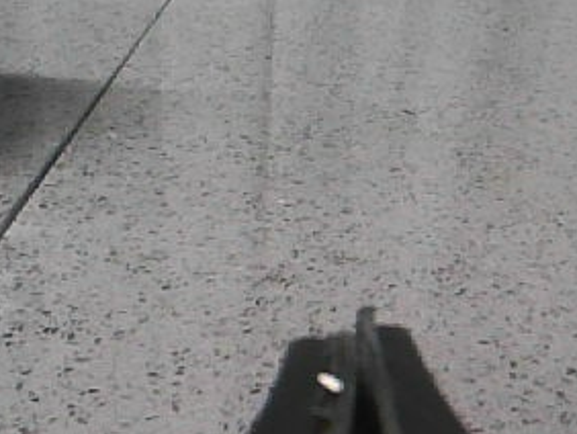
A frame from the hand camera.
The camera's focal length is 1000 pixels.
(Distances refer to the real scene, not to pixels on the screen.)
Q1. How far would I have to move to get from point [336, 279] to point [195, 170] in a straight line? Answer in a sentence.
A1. The distance is about 7.9 cm.

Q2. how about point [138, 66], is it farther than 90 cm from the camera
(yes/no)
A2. no

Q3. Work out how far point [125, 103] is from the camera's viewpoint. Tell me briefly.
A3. Approximately 39.9 cm.

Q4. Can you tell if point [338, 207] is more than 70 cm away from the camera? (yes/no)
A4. no

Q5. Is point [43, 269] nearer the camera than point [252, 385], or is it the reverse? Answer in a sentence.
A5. Point [252, 385] is the nearer one.

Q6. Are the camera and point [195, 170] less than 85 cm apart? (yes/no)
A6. yes

